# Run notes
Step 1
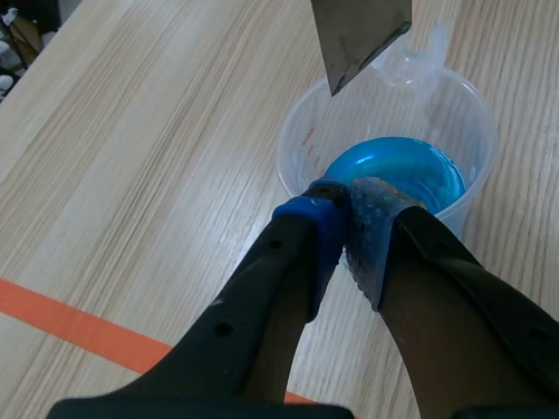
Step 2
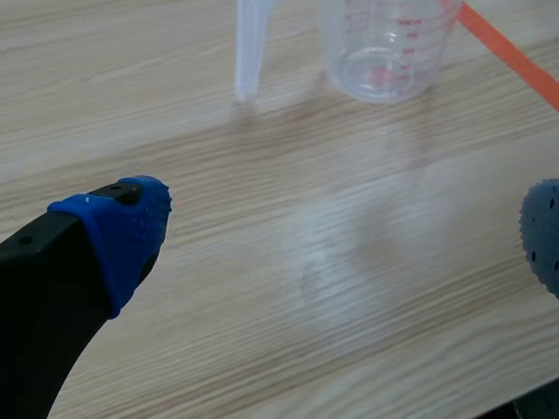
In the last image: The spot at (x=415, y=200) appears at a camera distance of 0.236 m.
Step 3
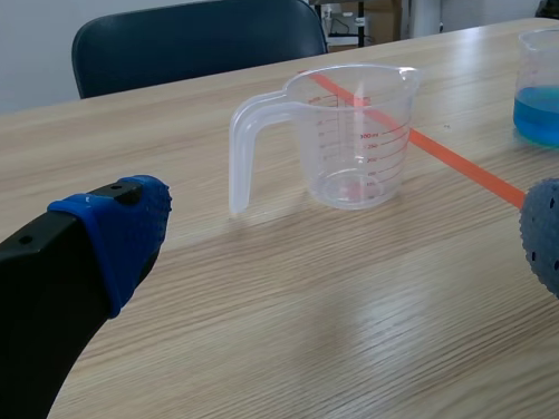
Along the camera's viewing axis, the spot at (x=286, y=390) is 0.207 m out.
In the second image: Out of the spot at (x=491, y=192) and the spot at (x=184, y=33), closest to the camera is the spot at (x=491, y=192).
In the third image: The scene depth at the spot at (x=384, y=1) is 2.354 m.
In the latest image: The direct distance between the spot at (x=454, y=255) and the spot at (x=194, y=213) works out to 0.191 m.
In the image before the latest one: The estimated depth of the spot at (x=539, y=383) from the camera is 0.178 m.
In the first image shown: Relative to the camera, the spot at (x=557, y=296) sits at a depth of 0.212 m.
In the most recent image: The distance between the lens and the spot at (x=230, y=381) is 0.213 m.
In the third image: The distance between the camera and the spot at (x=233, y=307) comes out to 0.255 m.
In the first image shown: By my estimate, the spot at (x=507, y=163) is 0.254 m from the camera.
